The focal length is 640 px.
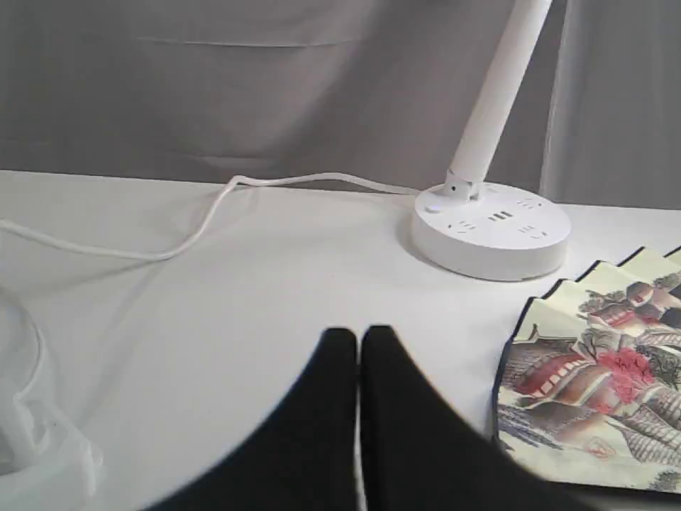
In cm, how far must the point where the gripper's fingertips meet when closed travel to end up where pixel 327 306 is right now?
38.1

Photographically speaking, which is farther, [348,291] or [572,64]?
[572,64]

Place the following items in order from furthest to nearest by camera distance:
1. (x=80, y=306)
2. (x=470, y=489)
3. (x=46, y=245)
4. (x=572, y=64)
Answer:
1. (x=572, y=64)
2. (x=46, y=245)
3. (x=80, y=306)
4. (x=470, y=489)

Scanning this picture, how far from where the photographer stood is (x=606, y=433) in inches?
15.39

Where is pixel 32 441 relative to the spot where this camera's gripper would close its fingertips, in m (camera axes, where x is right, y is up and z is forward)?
(-0.151, -0.066, 0.193)

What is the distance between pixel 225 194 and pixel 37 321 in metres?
0.244

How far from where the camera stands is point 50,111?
150.6 centimetres

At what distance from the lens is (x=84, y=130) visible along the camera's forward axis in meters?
1.520

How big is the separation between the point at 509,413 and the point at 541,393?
0.037 metres

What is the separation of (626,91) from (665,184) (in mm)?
235

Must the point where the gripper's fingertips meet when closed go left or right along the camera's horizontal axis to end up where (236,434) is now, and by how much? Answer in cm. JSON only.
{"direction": "left", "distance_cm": 6.5}

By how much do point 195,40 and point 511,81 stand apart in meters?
1.026

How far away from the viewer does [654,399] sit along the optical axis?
16.50 inches

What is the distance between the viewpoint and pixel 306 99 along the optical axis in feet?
4.691

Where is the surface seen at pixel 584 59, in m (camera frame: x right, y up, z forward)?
(0.522, 0.419, 1.347)

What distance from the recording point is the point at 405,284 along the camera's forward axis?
0.539 m

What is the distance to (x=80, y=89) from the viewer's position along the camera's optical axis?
4.827 ft

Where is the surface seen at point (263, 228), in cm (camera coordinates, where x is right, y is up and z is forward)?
(-7.4, 2.6, 61.4)

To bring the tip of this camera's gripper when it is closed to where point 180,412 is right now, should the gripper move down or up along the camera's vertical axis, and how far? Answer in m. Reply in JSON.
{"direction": "down", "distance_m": 0.073}

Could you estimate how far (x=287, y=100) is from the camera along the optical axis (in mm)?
1436

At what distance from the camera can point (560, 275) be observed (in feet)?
1.851

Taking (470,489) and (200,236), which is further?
(200,236)

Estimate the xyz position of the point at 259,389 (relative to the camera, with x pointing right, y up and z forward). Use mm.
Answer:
(-52, -86, 419)

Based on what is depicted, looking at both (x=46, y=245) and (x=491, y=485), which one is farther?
(x=46, y=245)

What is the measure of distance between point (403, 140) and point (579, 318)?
996mm

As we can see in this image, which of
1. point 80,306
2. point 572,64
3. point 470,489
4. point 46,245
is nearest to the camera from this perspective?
point 470,489

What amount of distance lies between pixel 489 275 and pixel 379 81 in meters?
0.938
